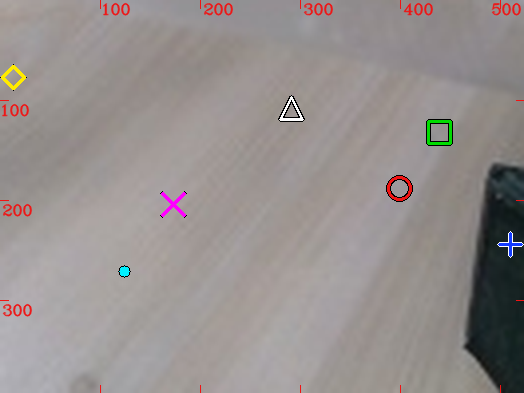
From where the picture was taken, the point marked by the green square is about 0.292 m away.
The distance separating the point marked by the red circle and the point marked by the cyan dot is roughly 0.093 m.
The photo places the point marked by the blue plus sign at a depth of 0.101 m.
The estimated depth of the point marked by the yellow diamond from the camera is 0.253 m.
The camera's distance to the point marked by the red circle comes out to 0.269 m.
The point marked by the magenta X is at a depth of 0.239 m.
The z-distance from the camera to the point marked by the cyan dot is 0.219 m.
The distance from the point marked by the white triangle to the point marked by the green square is 0.049 m.
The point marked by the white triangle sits 0.279 m from the camera.
